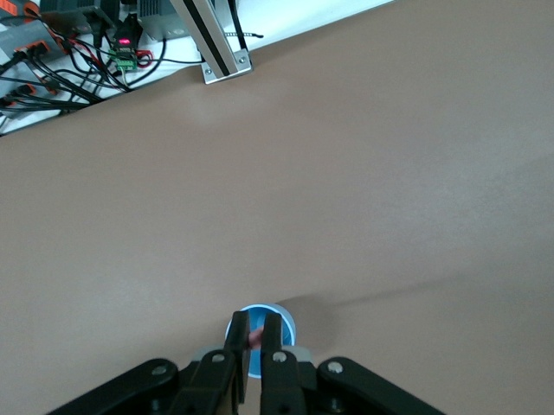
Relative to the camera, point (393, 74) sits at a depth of 508 millimetres.
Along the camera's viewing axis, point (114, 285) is 523 millimetres out.
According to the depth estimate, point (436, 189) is 472 millimetres from the camera.
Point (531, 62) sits 480 millimetres from the camera.
